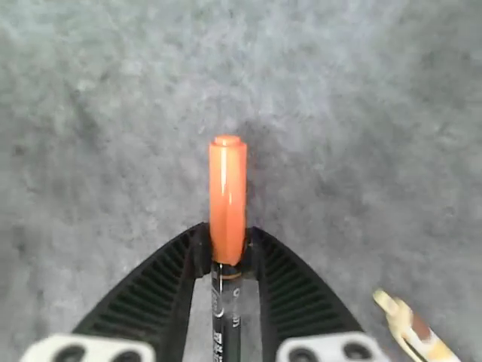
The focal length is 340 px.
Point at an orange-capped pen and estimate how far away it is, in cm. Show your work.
Pixel: (227, 192)
Edge pixels: (227, 135), (227, 264)
Apparent size = 264 - 135 = 129 px
Real size: about 4.3 cm
Depth = focal length * real size / apparent size = 340 * 4.3 / 129 = 11.3 cm
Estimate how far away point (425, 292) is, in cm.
14.4
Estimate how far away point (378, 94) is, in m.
0.123
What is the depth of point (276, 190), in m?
0.129
